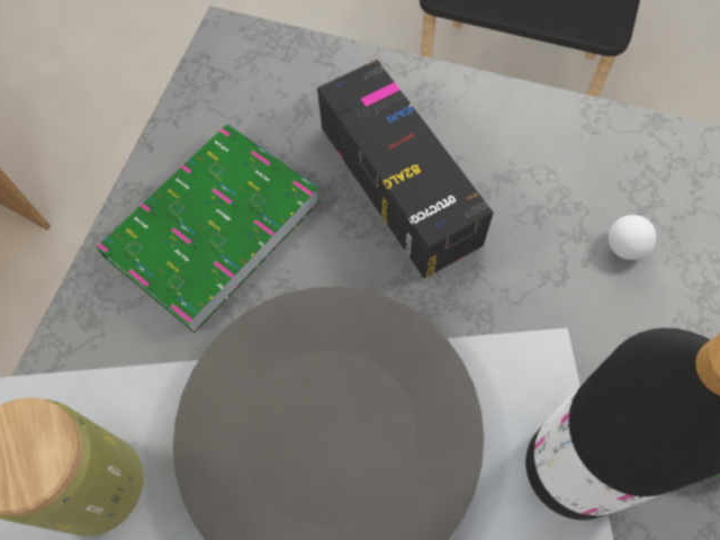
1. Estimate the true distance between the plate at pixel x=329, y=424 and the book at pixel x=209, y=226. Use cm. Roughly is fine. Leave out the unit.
22
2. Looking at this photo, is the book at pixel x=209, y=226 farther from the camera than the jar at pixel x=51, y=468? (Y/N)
Y
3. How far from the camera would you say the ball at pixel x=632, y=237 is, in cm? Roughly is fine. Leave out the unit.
67
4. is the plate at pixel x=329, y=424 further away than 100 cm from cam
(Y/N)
N
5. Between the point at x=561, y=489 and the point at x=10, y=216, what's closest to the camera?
point at x=561, y=489
